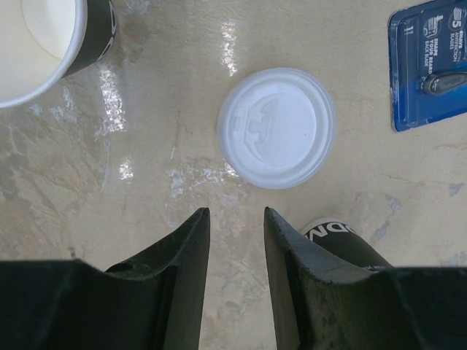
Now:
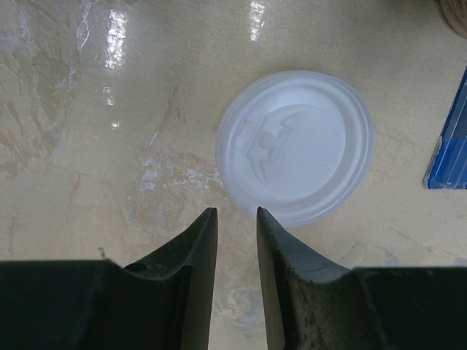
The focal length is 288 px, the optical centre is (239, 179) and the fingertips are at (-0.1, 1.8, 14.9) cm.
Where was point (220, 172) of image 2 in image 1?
[229, 163]
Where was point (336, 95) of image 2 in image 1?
[294, 79]
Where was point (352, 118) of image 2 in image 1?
[312, 93]
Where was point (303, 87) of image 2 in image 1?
[269, 81]
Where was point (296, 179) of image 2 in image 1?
[287, 150]
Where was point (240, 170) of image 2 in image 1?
[242, 155]
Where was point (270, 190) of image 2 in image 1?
[270, 165]
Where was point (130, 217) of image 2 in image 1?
[170, 221]
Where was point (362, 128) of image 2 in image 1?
[322, 98]
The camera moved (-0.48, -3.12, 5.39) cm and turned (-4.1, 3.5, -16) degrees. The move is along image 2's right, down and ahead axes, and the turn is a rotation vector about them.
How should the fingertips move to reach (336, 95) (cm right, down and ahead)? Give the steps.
In image 1: (294, 79)
Lens distortion: small
With the camera's turn undone = (294, 79) rotated by (4.1, -3.5, 16) degrees = (306, 74)
Disparity in x = 306 - 336 = -30 px
Pixels from centre = 306 - 239 = 67 px
Depth = (focal length · move right - pixels from centre · move ahead) / disparity = (288 · (-0.48) - 67 · 5.39) / (-30) = (-138.24 - 361.13) / (-30) = -499.37 / (-30) = 16.6 cm
Right of the camera = (x - centre x) · depth / focal length = (336 - 239) · 16.6 / 288 = 5.6 cm
Down from the camera = (y - centre y) · depth / focal length = (95 - 179) · 16.6 / 288 = -4.8 cm
Offset = (right, down, depth) - fingertips = (5.6, -4.8, 16.6) - (-0.1, 1.8, 14.9) = (5.7, -6.6, 1.7) cm
Between the fingers? no
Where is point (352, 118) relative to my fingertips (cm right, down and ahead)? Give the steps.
In image 1: (312, 93)
Lens distortion: small
With the camera's turn undone = (312, 93) rotated by (4.1, -3.5, 16) degrees = (319, 93)
Disparity in x = 319 - 352 = -33 px
Pixels from centre = 319 - 239 = 80 px
Depth = (focal length · move right - pixels from centre · move ahead) / disparity = (288 · (-0.48) - 80 · 5.39) / (-33) = (-138.24 - 431.2) / (-33) = -569.44 / (-33) = 17.3 cm
Right of the camera = (x - centre x) · depth / focal length = (352 - 239) · 17.3 / 288 = 6.8 cm
Down from the camera = (y - centre y) · depth / focal length = (118 - 179) · 17.3 / 288 = -3.7 cm
Offset = (right, down, depth) - fingertips = (6.8, -3.7, 17.3) - (-0.1, 1.8, 14.9) = (6.9, -5.5, 2.4) cm
Between the fingers? no
